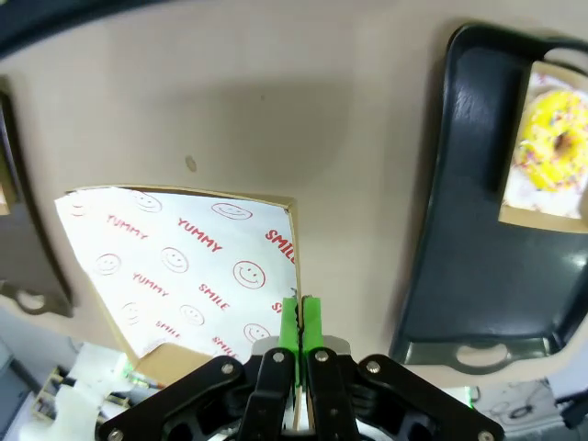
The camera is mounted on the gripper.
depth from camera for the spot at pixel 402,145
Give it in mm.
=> 280mm
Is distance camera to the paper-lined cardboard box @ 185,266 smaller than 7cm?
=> no
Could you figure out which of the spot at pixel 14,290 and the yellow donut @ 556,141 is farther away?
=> the spot at pixel 14,290
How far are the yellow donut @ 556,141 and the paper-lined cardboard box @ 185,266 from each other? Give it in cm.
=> 29.1cm
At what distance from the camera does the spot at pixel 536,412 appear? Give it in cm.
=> 206.3cm
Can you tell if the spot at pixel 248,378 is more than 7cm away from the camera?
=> yes
